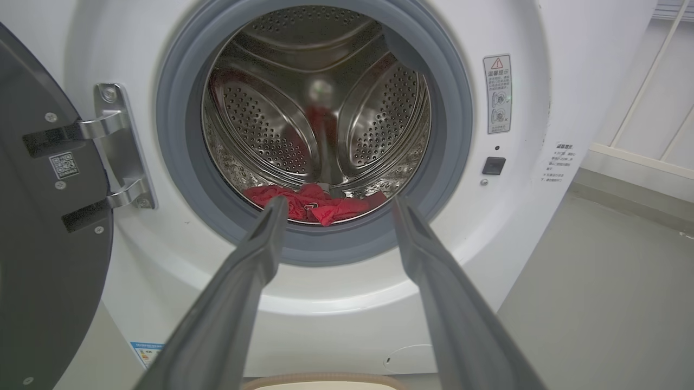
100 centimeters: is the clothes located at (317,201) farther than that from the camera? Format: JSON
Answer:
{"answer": false}
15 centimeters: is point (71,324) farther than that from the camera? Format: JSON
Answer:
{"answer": true}
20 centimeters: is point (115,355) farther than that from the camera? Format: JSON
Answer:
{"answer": true}
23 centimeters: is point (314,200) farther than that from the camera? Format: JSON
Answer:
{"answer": true}
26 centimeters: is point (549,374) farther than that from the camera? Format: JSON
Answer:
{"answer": true}
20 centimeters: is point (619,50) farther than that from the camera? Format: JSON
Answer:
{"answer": true}
